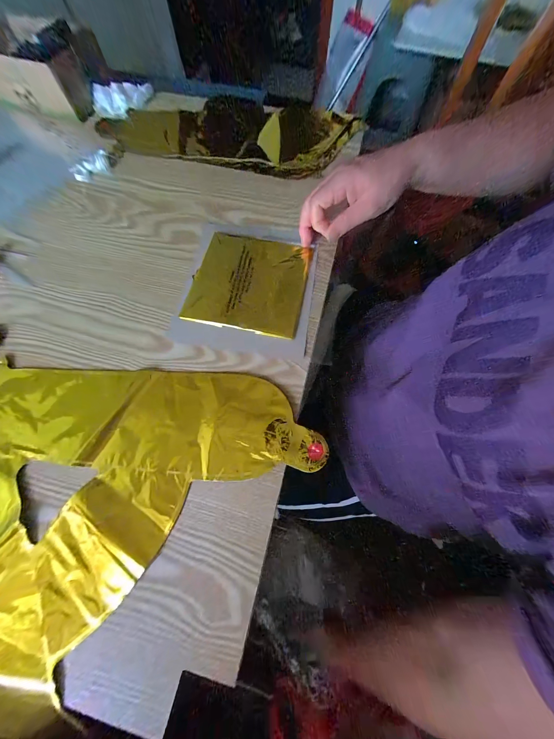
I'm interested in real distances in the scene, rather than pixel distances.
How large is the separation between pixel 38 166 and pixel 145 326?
0.413 metres

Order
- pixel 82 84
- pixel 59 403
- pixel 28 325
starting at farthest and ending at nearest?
pixel 82 84 > pixel 28 325 > pixel 59 403

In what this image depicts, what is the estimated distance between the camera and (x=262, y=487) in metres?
0.235

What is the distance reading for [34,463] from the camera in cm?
24.5

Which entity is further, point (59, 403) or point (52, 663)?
point (59, 403)

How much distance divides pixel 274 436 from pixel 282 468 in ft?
0.101

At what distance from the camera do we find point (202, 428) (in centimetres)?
25.6

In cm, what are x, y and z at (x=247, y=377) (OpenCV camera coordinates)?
(-3.2, 0.9, 27.3)

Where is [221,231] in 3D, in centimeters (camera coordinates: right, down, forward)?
(-7.9, -19.6, 34.9)

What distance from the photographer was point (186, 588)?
210 mm

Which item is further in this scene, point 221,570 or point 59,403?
point 59,403

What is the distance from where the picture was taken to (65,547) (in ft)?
0.723

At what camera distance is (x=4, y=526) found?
226mm

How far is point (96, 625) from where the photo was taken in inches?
7.84

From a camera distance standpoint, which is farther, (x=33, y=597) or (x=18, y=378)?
(x=18, y=378)

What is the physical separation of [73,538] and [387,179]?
0.478 meters

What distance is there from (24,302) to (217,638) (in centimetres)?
42.6

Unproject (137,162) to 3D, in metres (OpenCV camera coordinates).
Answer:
(-0.234, -0.347, 0.412)

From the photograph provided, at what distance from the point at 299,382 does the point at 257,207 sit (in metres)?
0.287

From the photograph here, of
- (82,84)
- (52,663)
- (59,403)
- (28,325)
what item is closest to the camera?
(52,663)

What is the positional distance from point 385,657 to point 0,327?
1.813 ft

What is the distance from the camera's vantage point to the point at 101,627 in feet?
0.655

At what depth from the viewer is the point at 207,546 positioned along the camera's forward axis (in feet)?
0.724
